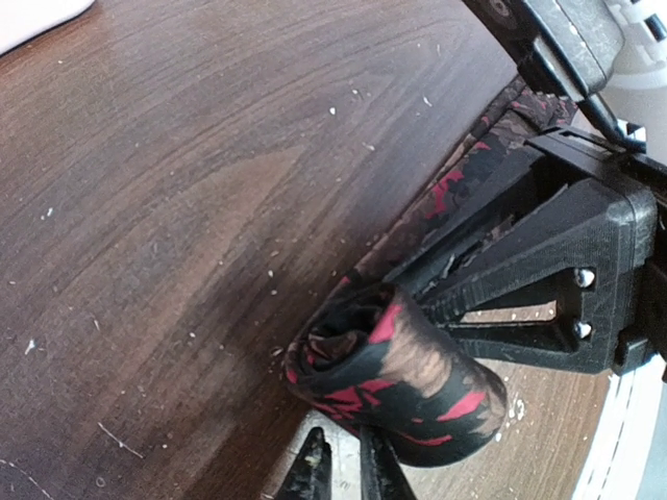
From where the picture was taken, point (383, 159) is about 16.2 cm away.
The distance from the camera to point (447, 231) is 11.4 cm.
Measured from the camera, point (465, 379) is 8.0 cm away.
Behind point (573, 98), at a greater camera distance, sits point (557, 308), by 3.7 cm.
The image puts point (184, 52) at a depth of 13.3 cm.
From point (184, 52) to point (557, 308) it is 19.0 cm.
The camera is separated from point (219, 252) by 12.0 cm.
